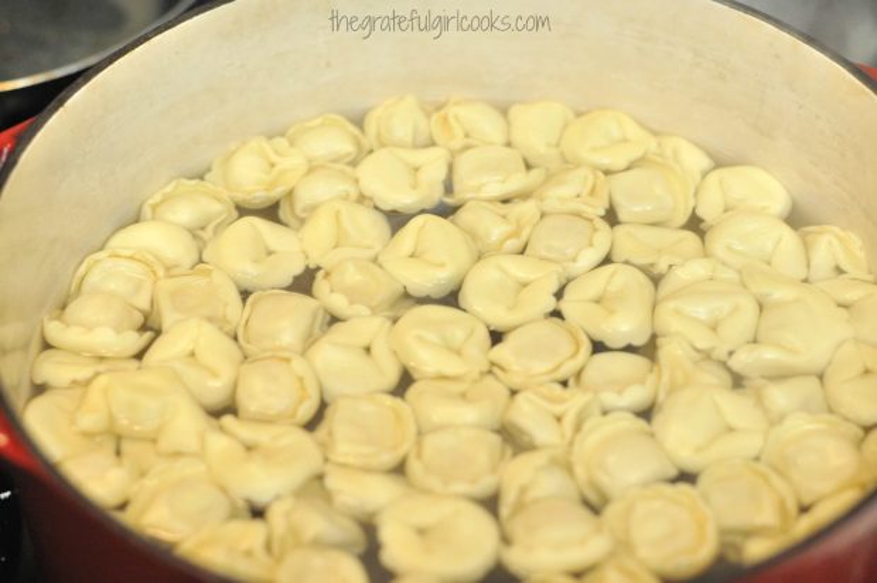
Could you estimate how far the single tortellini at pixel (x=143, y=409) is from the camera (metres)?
0.474
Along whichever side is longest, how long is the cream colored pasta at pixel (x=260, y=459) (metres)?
0.032
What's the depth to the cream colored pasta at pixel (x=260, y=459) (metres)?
0.460
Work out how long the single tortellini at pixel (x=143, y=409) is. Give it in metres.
0.036
